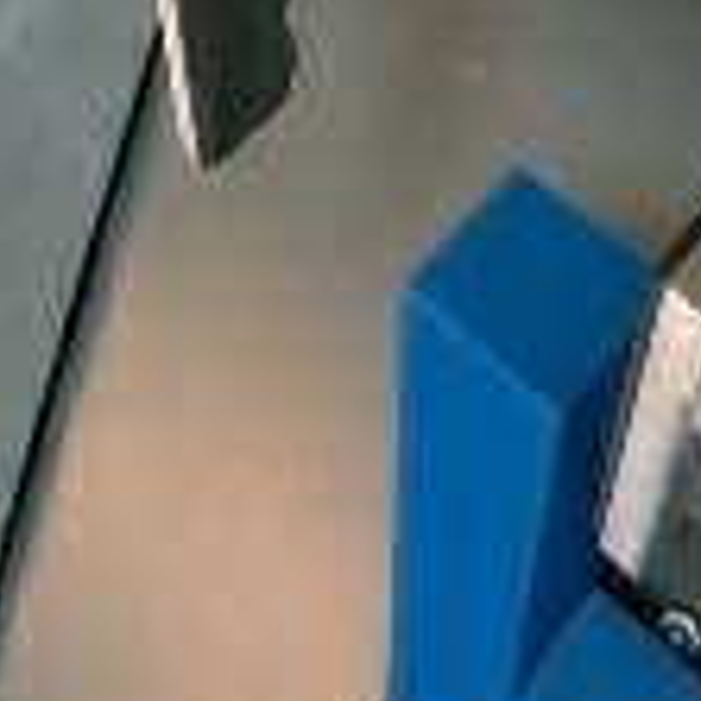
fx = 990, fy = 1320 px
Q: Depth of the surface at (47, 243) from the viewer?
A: Estimated at 30.8 cm.
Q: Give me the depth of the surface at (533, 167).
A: Roughly 24.3 cm from the viewpoint.
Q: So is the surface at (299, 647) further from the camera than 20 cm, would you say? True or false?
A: True
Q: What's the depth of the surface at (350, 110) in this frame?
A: Somewhere near 27.1 cm.
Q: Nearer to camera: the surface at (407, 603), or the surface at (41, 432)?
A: Looks like the surface at (407, 603).
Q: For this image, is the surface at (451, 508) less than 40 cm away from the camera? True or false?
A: True
